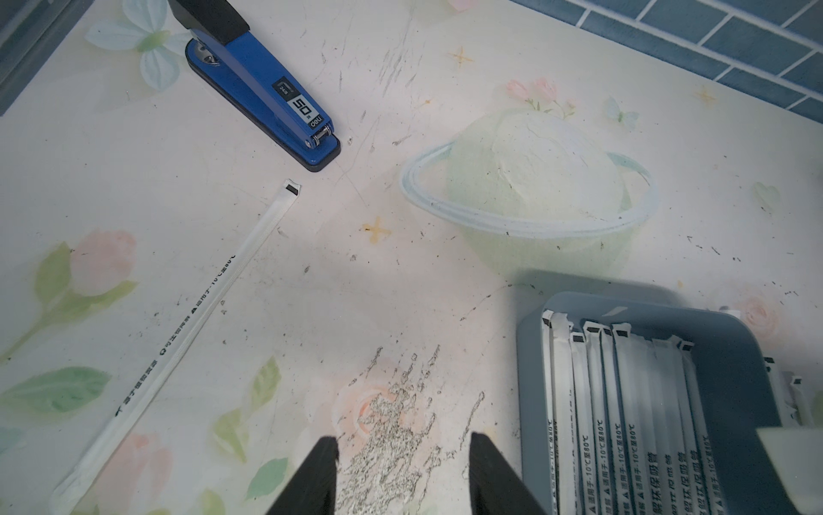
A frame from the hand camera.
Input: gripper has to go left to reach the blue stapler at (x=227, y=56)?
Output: yes
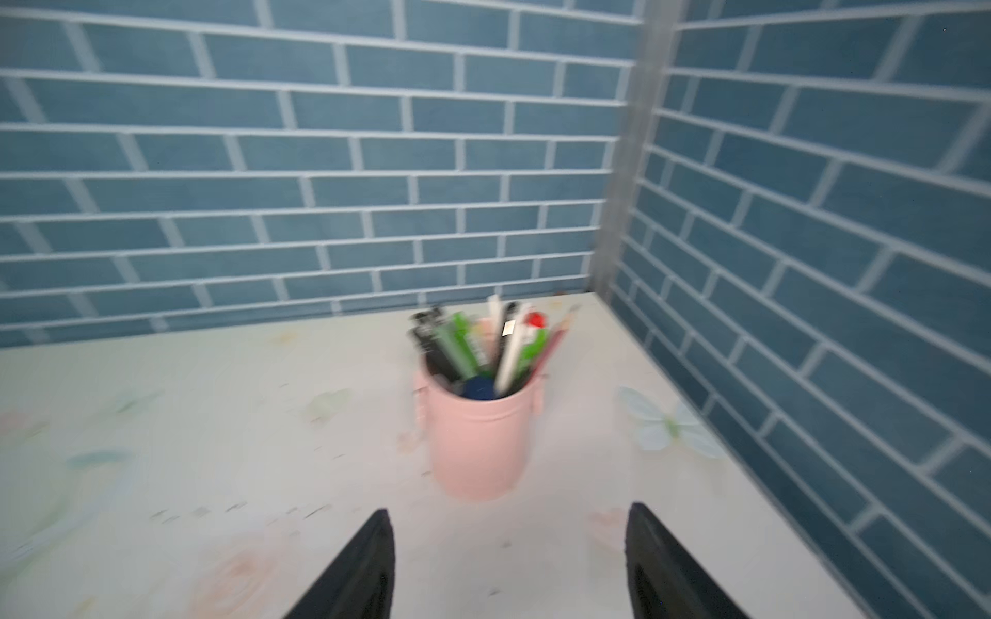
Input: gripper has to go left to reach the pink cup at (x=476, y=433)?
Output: yes
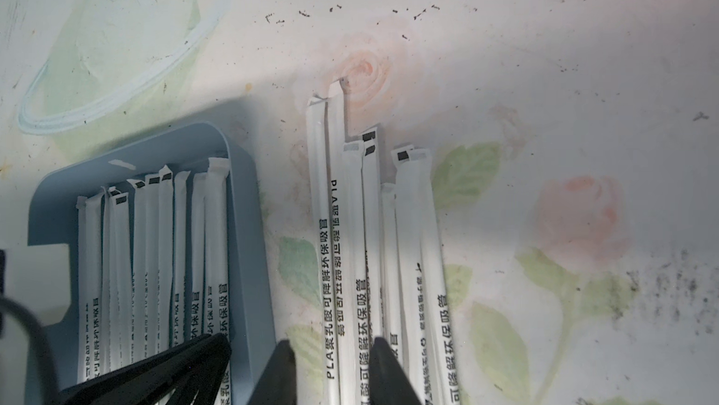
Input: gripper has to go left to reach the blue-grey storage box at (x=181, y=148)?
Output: yes
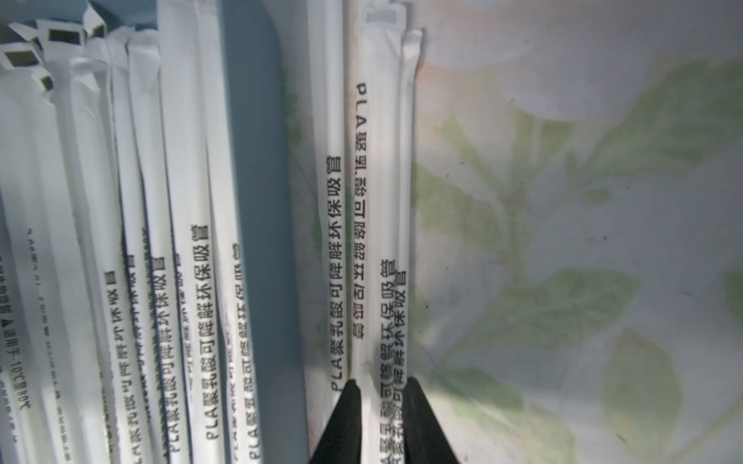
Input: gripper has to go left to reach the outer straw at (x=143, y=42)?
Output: yes
